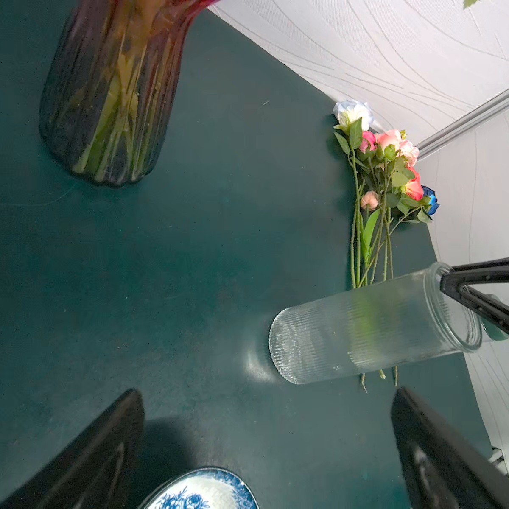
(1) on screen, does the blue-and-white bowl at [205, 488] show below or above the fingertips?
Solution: Below.
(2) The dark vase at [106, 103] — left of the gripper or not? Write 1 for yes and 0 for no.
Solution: 1
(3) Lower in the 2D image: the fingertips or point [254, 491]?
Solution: Point [254, 491].
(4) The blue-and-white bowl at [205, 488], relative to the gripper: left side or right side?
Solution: Left.
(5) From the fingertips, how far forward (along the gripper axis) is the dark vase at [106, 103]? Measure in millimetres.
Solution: Around 178 millimetres.
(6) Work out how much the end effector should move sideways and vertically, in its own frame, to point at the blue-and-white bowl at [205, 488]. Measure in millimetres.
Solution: 50 millimetres to the left and 179 millimetres down.
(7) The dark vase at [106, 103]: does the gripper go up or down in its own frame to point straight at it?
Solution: Up.
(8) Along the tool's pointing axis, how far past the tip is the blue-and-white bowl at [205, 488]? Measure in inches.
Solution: Around 2.3 inches.
